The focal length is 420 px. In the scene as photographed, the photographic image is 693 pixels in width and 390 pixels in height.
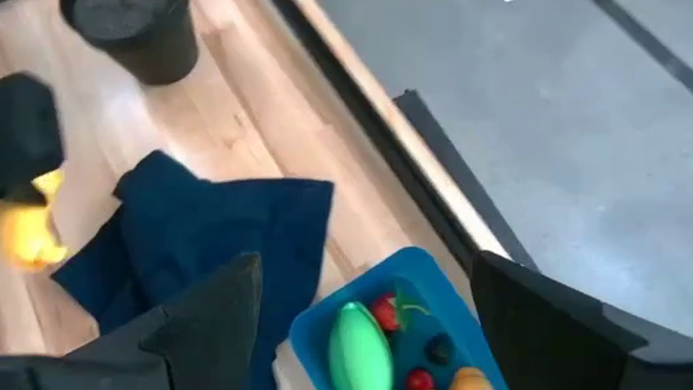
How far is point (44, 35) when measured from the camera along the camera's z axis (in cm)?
48.9

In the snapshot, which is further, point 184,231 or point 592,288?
point 592,288

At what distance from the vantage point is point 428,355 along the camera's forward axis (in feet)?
1.17

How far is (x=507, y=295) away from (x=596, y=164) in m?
1.50

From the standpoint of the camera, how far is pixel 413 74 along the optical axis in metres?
1.48

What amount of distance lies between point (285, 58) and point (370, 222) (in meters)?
0.21

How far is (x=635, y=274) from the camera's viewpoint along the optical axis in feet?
4.08

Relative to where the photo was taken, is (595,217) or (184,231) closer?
(184,231)

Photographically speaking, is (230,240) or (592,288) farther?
(592,288)

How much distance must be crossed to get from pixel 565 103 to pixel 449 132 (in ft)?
1.38

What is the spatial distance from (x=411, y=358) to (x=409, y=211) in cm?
13.5

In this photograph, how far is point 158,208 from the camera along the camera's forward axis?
369 millimetres

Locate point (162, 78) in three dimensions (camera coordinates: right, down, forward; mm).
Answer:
(-201, -127, 447)

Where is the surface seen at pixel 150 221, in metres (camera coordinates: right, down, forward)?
(-0.174, 0.024, 0.364)

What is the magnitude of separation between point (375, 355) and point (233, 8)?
0.42m

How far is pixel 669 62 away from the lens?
151.4 centimetres

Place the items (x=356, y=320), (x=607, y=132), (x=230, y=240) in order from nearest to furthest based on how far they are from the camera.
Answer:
(x=356, y=320), (x=230, y=240), (x=607, y=132)

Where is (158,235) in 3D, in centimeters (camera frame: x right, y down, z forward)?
(-16.6, 3.6, 36.1)

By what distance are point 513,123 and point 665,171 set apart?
49.0 centimetres

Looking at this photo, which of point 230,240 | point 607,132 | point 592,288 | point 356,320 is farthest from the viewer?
point 607,132

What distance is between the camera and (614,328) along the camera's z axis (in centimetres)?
6.6

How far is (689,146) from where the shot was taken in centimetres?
139.7

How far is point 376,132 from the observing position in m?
0.43
